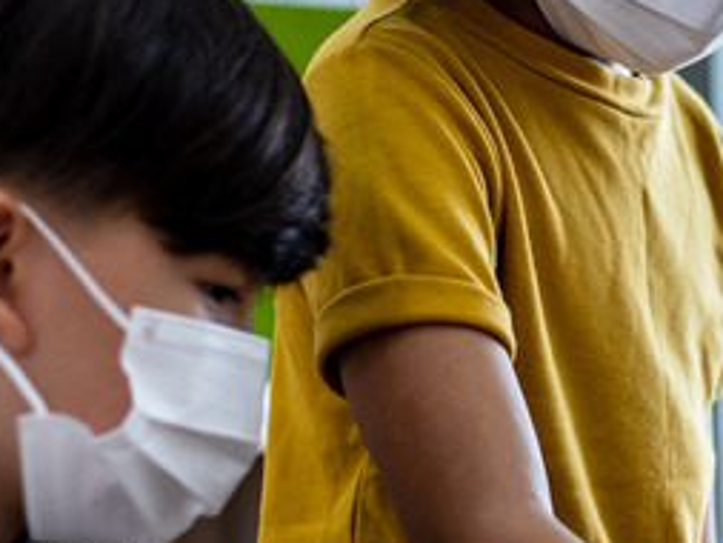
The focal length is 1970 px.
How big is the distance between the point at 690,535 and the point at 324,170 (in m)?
0.36

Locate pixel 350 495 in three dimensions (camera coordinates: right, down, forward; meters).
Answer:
(-0.01, 0.12, 1.07)

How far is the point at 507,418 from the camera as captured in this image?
0.92m

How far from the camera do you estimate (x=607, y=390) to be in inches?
43.7

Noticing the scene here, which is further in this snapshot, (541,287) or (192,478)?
(541,287)

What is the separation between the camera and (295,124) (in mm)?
926

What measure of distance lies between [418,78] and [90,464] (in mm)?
295

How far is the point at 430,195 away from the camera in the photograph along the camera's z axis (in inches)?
38.8

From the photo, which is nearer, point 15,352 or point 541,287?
point 15,352

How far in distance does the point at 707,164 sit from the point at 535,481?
45 cm

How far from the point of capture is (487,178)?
3.46ft

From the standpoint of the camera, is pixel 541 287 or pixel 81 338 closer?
pixel 81 338

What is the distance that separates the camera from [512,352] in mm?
1004

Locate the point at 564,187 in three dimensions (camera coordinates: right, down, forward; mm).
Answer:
(115, -48, 1114)

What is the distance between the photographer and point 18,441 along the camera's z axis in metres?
0.86

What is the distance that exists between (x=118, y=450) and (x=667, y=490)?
393 mm

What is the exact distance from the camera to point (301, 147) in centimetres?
93

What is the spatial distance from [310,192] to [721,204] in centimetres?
46

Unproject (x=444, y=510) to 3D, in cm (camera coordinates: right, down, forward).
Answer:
(4, 11, 91)

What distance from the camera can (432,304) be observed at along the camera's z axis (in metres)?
0.93

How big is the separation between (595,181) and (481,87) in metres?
0.10
